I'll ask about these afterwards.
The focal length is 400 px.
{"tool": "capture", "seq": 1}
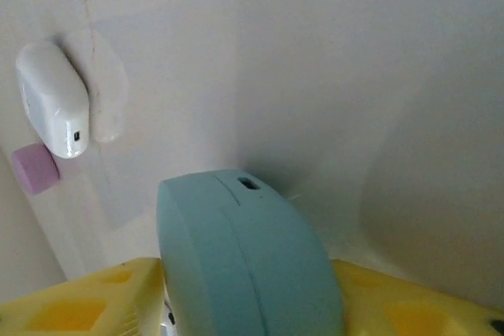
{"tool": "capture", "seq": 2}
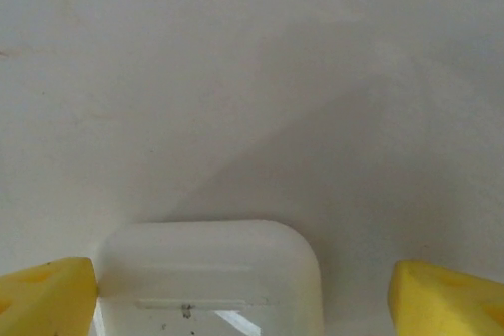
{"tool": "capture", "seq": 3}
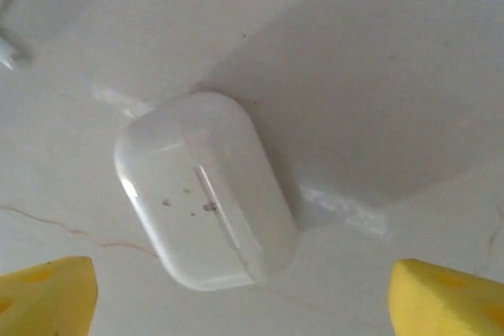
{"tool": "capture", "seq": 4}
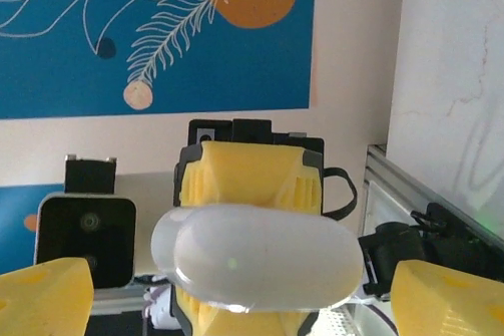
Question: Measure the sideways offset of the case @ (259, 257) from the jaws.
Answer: 4 mm to the right

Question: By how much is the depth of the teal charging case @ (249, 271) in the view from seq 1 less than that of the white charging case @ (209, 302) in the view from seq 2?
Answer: 24 mm

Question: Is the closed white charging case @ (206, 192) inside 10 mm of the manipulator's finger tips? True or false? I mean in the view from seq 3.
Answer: False

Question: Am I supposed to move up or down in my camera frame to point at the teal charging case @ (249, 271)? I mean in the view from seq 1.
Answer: Up

